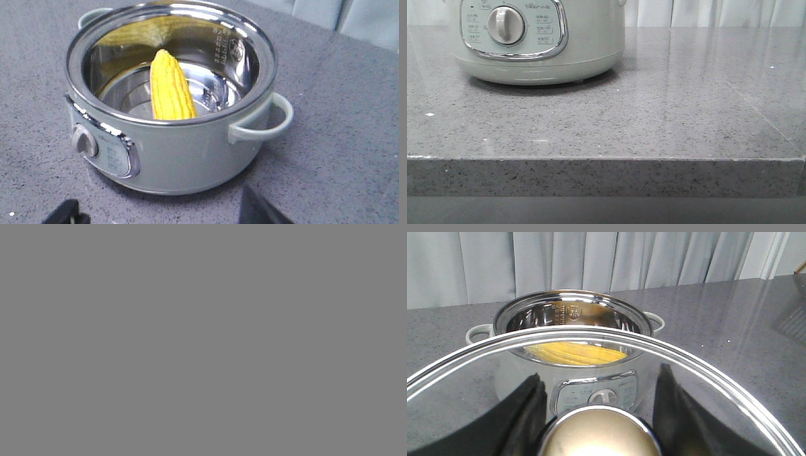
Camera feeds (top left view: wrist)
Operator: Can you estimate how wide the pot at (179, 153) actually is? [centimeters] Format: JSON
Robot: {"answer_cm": 21.5}
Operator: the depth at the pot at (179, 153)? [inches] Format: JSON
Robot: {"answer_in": 14.3}
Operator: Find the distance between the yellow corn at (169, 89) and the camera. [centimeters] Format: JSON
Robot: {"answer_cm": 43.9}
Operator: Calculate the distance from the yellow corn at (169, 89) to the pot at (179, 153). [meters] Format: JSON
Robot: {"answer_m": 0.102}
